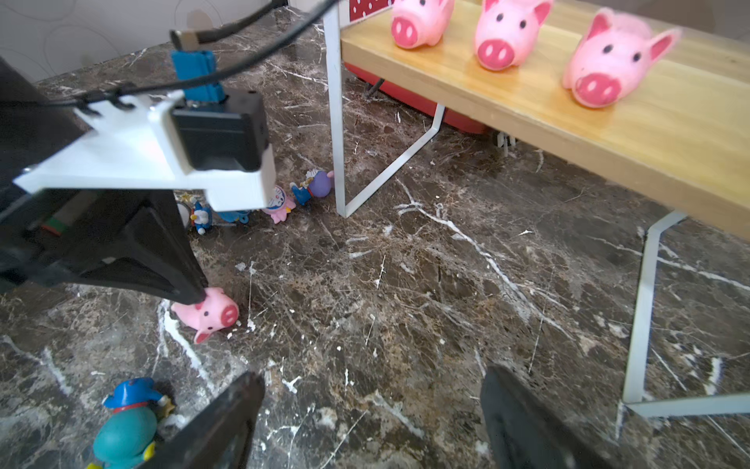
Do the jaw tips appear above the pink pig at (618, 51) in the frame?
No

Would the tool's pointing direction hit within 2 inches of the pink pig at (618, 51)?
No

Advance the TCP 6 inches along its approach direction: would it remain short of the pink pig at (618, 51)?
No

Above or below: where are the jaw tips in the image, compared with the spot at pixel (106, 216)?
Below

